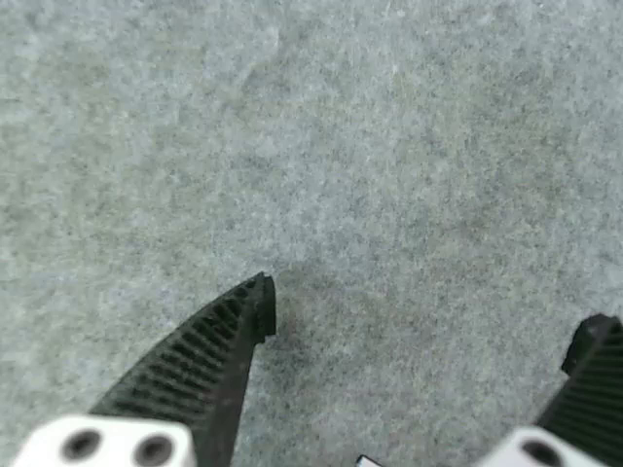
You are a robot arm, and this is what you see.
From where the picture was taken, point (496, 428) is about 14 centimeters away.
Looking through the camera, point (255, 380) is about 13 centimeters away.
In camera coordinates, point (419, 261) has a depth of 14 centimeters.
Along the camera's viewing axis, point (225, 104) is 14 centimeters out.
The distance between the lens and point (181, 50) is 14 centimeters.
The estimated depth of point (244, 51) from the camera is 14 centimeters.
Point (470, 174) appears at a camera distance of 15 centimeters.
